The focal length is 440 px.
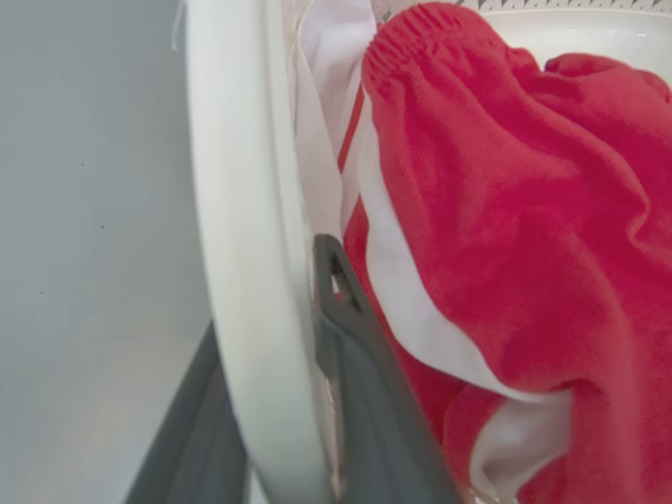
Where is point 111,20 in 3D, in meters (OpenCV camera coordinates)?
(-0.107, -0.112, 0.192)

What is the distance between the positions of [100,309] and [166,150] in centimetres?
8.1

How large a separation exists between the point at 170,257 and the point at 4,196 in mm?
82

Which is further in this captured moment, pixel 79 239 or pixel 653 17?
pixel 653 17

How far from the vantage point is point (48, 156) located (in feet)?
0.616

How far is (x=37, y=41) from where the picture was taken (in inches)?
7.30

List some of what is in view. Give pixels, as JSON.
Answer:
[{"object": "crumpled red garment", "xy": [557, 256]}]

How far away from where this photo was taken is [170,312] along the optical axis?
20.0 centimetres

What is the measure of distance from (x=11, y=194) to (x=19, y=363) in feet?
0.259

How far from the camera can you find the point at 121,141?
0.194 metres

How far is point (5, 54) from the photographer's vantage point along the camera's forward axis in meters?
0.183

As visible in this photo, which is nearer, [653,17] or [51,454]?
[51,454]

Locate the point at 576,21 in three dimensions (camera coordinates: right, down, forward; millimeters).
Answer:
(115, -111, 217)

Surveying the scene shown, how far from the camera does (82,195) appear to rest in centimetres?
19.1

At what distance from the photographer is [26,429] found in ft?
0.615

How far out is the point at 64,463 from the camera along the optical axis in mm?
191

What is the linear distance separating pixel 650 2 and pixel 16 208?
31.8 centimetres
